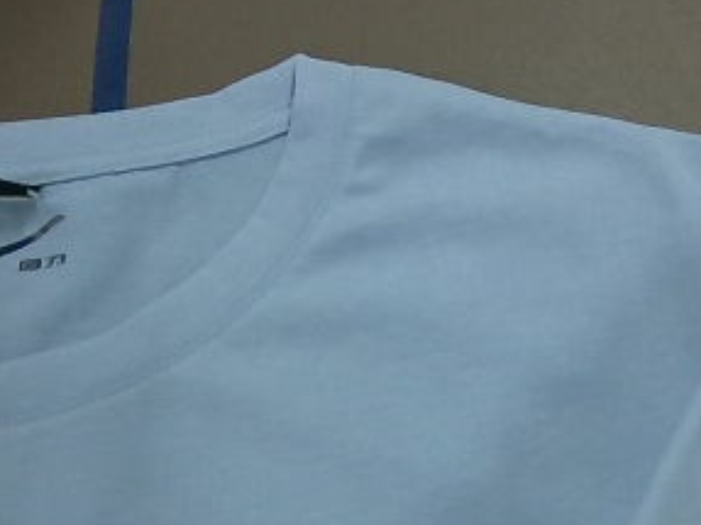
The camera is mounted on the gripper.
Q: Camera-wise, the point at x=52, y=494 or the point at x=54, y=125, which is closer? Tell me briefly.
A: The point at x=52, y=494, I think.
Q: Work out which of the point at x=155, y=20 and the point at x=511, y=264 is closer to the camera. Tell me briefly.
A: The point at x=511, y=264, it seems.
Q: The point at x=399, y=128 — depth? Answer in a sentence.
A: The point at x=399, y=128 sits about 33.0 centimeters away.
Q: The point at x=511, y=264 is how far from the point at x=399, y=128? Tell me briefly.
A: Estimated: 5.6 centimeters.
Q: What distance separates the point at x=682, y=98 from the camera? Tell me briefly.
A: 32.9 centimeters.
